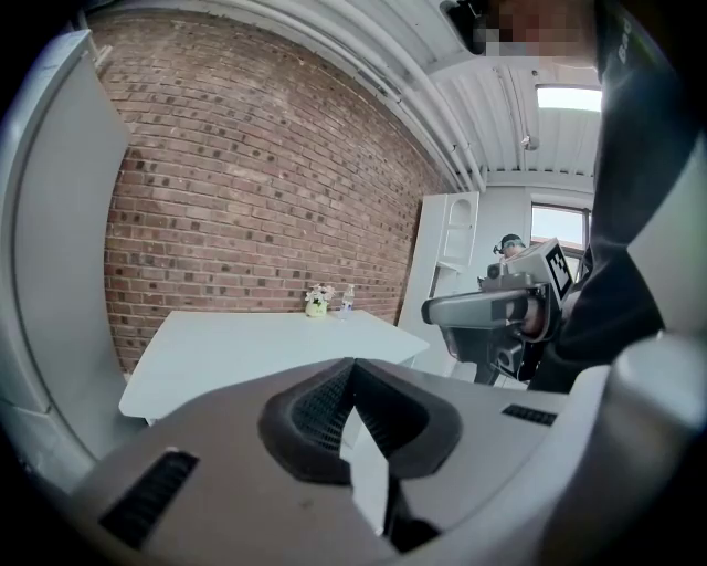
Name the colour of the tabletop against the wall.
White

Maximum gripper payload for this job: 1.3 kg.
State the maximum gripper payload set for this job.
1.3 kg

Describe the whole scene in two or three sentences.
A room with a brick wall and a pale ceiling with exposed pipes is seen through a wide-angle lens, with dark gripper jaws in the foreground. A table with flowers and a clear bottle stands by the wall, near a tall white shelf unit. On the right, a person in dark clothing is close to the camera near another gripper-like device, and someone else is in the background by a window.

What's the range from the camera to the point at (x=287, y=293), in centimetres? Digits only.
90.8

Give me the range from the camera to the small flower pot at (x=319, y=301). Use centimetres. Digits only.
90.5

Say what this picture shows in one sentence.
A fisheye view past a gripper's jaws shows a table holding a few small items beside a brick wall, with people off to the right.

